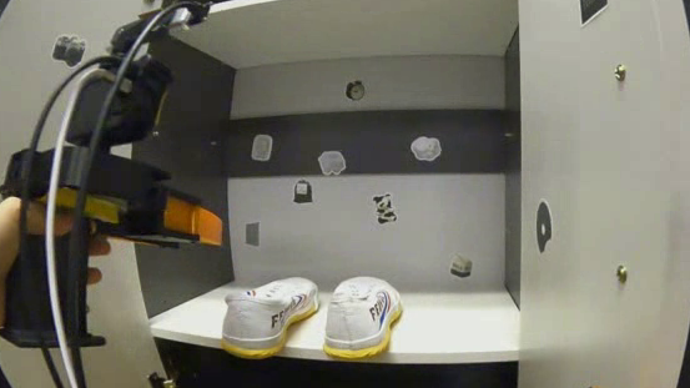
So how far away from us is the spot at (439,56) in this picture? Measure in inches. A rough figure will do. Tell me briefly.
Its depth is about 25 inches.
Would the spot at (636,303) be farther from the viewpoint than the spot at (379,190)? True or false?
False
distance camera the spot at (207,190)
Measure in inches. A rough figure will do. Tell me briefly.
Roughly 26 inches from the viewpoint.
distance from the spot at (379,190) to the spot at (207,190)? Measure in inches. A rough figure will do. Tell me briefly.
Straight line: 12 inches.
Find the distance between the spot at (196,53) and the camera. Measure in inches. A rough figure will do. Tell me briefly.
The spot at (196,53) sits about 23 inches away.
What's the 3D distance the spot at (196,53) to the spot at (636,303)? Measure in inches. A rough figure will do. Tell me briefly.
My estimate is 27 inches.
